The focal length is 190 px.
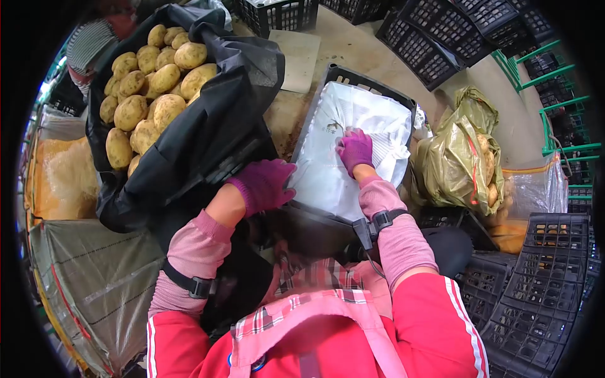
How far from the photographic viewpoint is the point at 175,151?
0.215 m

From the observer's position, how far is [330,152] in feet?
1.832

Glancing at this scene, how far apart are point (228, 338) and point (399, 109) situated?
70.7 centimetres

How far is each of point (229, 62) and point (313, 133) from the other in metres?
0.386

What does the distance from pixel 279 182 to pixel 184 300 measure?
0.818 feet

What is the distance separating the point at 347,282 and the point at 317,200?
23.8cm

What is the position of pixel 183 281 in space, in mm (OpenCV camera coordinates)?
(-190, 115, 224)

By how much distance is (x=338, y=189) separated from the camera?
1.785 ft

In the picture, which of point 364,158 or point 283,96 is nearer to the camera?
point 364,158

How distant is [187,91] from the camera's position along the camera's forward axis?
26.7cm

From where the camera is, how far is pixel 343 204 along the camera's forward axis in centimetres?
54.0

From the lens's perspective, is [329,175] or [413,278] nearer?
[413,278]

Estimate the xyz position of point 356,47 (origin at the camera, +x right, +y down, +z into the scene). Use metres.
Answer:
(0.251, -0.857, 0.786)

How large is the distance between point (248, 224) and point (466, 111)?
3.667 feet

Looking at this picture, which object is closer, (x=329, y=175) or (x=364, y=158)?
(x=364, y=158)

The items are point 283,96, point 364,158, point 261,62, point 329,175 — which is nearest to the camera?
point 261,62

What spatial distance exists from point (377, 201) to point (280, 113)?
601 millimetres

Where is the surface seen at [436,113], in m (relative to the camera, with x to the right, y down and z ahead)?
(0.709, -0.513, 0.837)

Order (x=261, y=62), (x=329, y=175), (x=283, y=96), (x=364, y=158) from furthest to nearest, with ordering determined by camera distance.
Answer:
(x=283, y=96), (x=329, y=175), (x=364, y=158), (x=261, y=62)

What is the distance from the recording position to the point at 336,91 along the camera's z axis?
548mm

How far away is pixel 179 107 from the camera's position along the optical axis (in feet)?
0.749

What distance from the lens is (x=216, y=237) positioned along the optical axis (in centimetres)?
24.0

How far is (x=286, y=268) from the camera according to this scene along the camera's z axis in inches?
18.26
